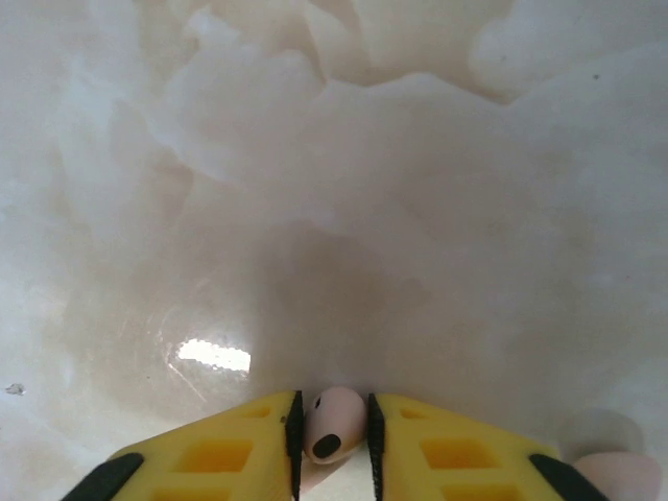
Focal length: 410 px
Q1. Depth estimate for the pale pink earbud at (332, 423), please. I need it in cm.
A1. Roughly 8.6 cm.

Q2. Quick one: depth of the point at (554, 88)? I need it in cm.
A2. The depth is 7.5 cm.

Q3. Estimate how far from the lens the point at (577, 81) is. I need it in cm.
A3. 7.4 cm from the camera.

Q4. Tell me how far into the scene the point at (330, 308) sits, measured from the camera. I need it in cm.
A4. Estimated at 8.9 cm.

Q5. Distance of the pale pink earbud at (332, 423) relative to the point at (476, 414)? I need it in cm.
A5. Around 3.2 cm, point to point.

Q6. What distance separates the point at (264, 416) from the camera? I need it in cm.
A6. About 7.8 cm from the camera.

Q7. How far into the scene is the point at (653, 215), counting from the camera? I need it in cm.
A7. Approximately 7.7 cm.

